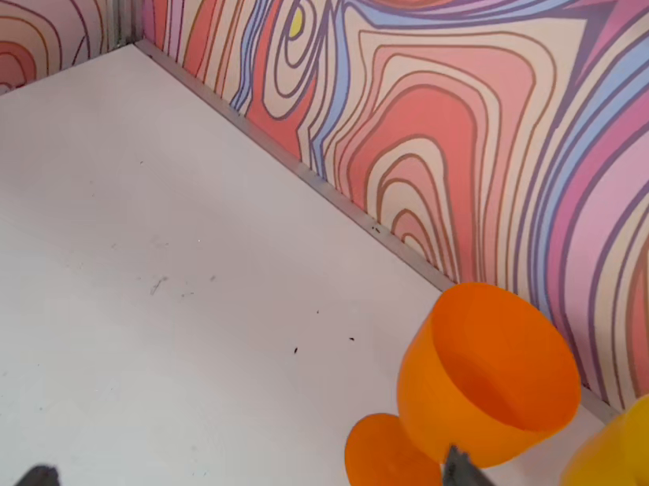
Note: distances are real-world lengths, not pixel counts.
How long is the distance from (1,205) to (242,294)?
24.7 centimetres

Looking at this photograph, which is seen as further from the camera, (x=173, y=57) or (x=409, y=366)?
(x=173, y=57)

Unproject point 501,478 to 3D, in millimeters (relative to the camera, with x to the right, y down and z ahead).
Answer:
(132, 169, 457)

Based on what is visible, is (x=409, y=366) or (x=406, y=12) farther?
(x=406, y=12)

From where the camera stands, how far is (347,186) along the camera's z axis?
0.622 meters

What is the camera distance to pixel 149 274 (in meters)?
0.472

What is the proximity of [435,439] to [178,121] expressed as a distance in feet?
1.433

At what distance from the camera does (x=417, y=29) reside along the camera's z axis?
0.486 metres

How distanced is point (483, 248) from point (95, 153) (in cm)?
41.2

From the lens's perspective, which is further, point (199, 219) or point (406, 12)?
point (199, 219)

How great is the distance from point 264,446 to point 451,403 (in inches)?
6.93

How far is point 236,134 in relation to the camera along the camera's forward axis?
61.6 cm

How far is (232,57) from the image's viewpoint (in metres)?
0.632

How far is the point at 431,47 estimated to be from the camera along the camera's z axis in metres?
0.486

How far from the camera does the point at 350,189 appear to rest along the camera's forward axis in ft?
2.039

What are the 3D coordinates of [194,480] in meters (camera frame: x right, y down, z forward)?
(-0.096, 0.158, 0.384)

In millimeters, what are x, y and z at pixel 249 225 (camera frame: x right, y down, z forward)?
(-81, -18, 538)

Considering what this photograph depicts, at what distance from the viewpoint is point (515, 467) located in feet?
1.528

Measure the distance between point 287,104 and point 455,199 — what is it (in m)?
0.215

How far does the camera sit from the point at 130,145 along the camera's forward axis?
0.561 metres

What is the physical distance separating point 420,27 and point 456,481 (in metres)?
0.450

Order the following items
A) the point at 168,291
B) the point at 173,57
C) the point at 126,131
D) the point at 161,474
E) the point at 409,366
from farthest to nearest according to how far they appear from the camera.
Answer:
the point at 173,57
the point at 126,131
the point at 168,291
the point at 161,474
the point at 409,366

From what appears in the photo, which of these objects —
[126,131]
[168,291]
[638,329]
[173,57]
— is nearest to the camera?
[168,291]
